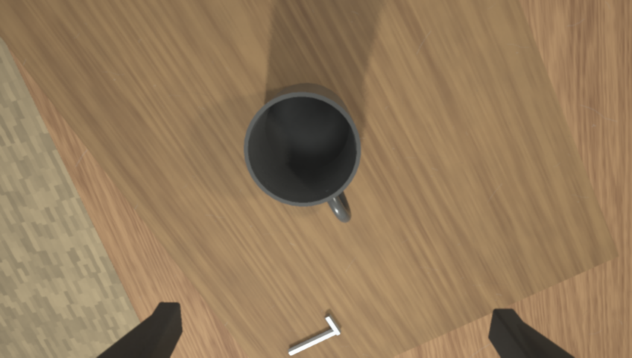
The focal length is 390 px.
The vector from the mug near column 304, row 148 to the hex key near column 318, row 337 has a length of 22 cm.
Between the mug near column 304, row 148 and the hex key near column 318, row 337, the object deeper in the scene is the hex key.
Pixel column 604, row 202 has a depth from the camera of 39 cm.
